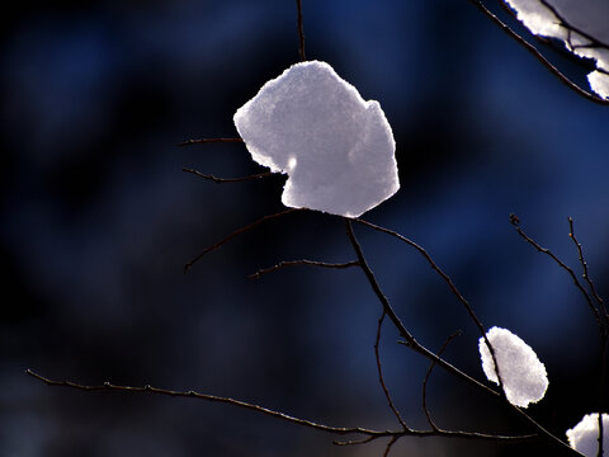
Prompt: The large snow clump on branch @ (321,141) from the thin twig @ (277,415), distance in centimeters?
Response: 13.9 cm

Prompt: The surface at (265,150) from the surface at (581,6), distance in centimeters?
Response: 16.2 cm

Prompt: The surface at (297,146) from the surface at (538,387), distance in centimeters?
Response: 19.8 cm

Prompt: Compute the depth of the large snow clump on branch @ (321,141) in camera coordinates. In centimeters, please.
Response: 39.1 cm

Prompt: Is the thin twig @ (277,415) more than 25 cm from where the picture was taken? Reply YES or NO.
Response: YES

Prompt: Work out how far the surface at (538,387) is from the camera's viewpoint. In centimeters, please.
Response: 45.5 cm

